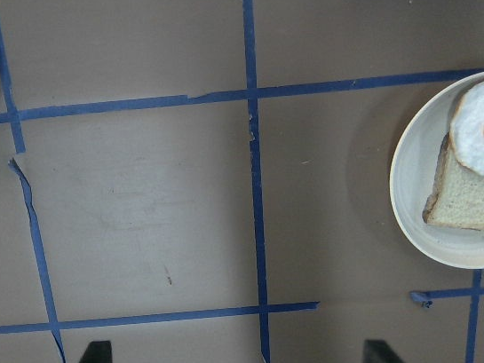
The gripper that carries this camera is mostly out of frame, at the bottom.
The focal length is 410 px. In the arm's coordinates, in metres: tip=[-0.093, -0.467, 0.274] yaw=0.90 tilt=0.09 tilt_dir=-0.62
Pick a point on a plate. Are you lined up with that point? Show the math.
Plate: pixel (409, 183)
Where the gripper would land: (214, 202)
Gap right in the picture ≈ 0.201 m
Gap up in the picture ≈ 0.017 m
Picture right, in the arm's axes = (cos(yaw), sin(yaw)) = (cos(0.90), sin(0.90)) = (0.622, 0.783)
Picture up, in the arm's axes = (-sin(yaw), cos(yaw)) = (-0.783, 0.622)
Move = gap right × picture right + gap up × picture up = 0.201 × (0.622, 0.783) + 0.017 × (-0.783, 0.622) = (0.112, 0.168) m
Goal = tip + move = (-0.093, -0.467) + (0.112, 0.168) = (0.019, -0.299) m
Distance to move = √(0.112² + 0.168²) = 0.202 m
Lined up (within 0.02 m)? 0.202 ≥ 0.02, so no
